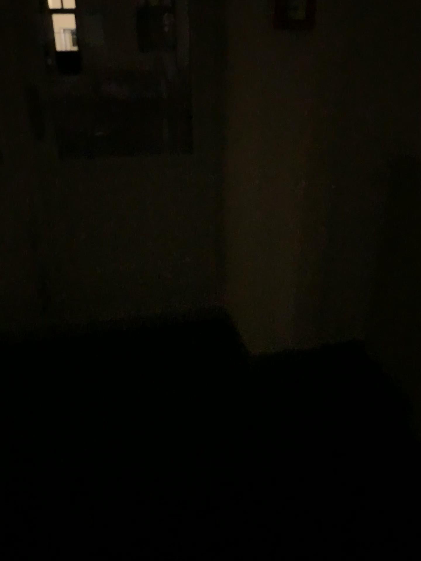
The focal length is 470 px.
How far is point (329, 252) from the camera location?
212 centimetres

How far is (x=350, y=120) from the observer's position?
1867 millimetres

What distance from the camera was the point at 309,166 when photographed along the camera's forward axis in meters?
1.85

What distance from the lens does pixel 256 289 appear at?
7.12 ft

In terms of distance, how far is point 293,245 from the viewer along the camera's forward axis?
203cm

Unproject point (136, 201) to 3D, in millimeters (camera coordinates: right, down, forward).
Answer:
(-358, -354, 2305)

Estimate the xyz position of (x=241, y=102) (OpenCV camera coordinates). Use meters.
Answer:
(0.13, -0.68, 1.88)

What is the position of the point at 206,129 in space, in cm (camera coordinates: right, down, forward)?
(-2, -70, 227)

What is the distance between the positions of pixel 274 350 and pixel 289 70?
1.25m

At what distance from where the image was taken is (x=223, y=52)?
208 cm

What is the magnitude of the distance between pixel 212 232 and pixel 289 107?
85cm

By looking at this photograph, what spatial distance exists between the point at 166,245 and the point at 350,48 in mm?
1228

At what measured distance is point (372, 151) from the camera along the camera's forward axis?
194cm

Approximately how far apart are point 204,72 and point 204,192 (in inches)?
21.9

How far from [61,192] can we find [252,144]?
91 centimetres

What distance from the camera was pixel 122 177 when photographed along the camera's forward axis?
2240mm

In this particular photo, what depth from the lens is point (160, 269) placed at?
8.19ft
